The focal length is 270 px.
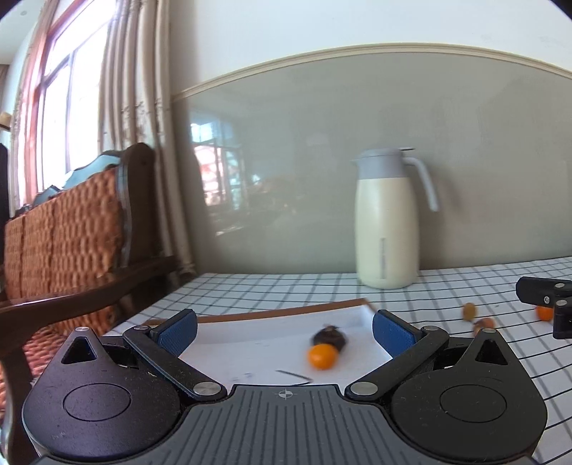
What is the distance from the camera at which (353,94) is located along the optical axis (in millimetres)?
576

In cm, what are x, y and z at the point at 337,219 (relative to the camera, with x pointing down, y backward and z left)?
(-7.1, -66.0, -12.7)

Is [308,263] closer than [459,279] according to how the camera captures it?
No

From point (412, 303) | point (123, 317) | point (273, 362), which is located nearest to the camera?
point (273, 362)

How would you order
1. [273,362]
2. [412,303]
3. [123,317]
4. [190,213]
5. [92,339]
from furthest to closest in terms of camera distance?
[190,213]
[123,317]
[412,303]
[273,362]
[92,339]

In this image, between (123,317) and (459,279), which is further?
(123,317)

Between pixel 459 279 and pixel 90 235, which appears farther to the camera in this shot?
pixel 90 235

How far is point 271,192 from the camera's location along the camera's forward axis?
69.6 centimetres

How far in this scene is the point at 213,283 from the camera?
2.216 feet

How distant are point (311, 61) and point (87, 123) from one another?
1220 millimetres

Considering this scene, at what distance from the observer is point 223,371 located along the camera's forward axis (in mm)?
312

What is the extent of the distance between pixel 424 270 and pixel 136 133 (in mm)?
919

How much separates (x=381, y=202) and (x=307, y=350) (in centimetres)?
30.7

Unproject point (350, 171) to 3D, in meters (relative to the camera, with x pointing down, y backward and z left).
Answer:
(-0.187, -0.625, -0.156)

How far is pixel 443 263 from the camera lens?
59.6 centimetres

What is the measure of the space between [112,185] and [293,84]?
1.866 ft

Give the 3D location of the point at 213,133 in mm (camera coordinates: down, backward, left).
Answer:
(-329, -706, 209)

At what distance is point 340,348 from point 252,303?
24.3 cm

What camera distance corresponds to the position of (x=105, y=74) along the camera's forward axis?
0.656m

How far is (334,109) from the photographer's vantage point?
1.966ft

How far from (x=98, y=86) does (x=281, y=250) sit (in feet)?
3.034

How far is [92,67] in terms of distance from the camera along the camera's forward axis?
936 mm

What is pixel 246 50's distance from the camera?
2.089 feet
